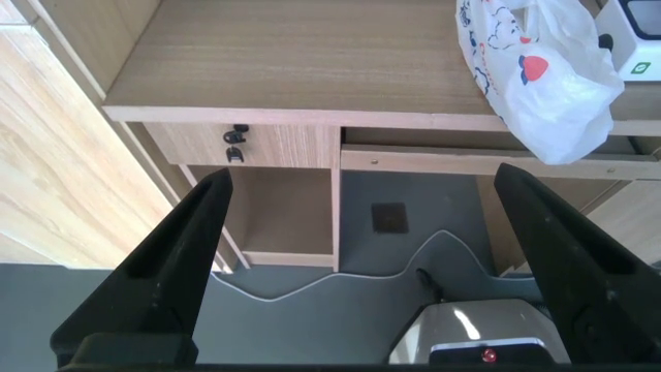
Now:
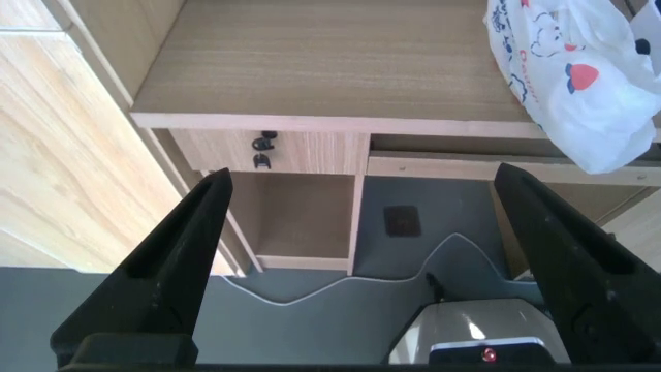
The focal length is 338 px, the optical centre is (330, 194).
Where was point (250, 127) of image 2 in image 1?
[222, 120]
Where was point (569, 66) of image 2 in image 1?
[522, 58]
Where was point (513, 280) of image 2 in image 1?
[499, 277]
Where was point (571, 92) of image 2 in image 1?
[525, 83]
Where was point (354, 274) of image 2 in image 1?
[341, 270]
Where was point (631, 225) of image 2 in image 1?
[608, 220]
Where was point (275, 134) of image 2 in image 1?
[246, 128]
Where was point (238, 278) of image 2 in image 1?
[225, 274]
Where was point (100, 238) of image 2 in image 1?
[85, 233]
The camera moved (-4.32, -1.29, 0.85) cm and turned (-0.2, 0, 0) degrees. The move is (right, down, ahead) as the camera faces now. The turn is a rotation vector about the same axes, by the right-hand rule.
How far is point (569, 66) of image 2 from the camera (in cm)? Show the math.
Same point in image 1: (522, 58)
Lens distortion: small
With the camera's turn undone = (522, 58) rotated by (0.2, 0, 0) degrees = (522, 57)
Shift in x = 522 − 569 = -47 px
Pixels from centre = 522 − 330 = 192 px
Depth = (focal length × move right − pixels from centre × move ahead) ÷ shift = (338 × (-4.32) − 192 × 0.85) ÷ (-47) = (-1460.16 − 163.2) ÷ (-47) = -1623.36 ÷ (-47) = 34.5 cm
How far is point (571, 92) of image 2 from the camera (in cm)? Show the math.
Same point in image 1: (525, 83)
Lens distortion: small
With the camera's turn undone = (525, 83) rotated by (0.2, 0, 0) degrees = (525, 82)
Shift in x = 525 − 571 = -46 px
Pixels from centre = 525 − 330 = 195 px
Depth = (focal length × move right − pixels from centre × move ahead) ÷ shift = (338 × (-4.32) − 195 × 0.85) ÷ (-46) = (-1460.16 − 165.75) ÷ (-46) = -1625.91 ÷ (-46) = 35.3 cm
